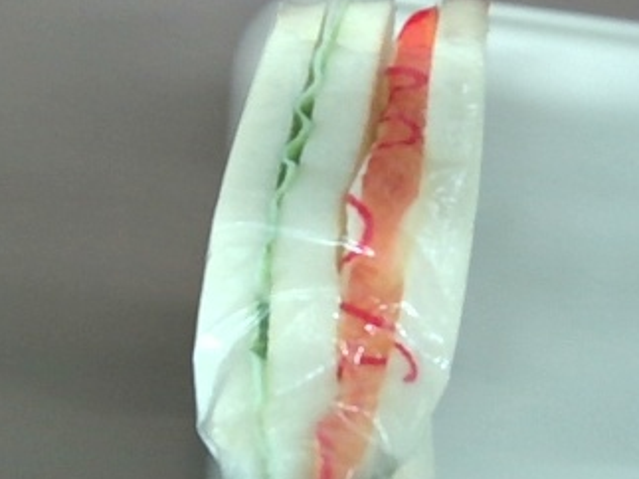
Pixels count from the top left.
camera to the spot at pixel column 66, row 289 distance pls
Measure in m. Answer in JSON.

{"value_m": 0.302}

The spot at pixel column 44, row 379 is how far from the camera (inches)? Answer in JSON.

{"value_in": 12.4}

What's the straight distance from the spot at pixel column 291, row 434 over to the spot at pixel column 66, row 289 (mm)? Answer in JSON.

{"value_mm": 204}

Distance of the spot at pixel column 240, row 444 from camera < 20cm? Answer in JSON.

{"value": true}

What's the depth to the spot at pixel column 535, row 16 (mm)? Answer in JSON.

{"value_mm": 254}

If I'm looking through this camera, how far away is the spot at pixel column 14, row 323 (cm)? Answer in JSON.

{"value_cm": 30.8}

